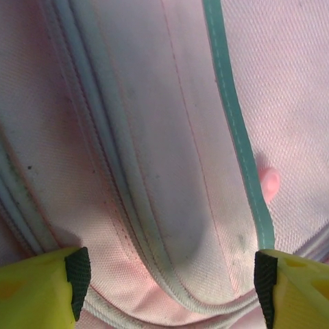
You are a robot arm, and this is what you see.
> Say how far the tool tip is from the bag @ x=172, y=137.
The gap is 4.3 centimeters.
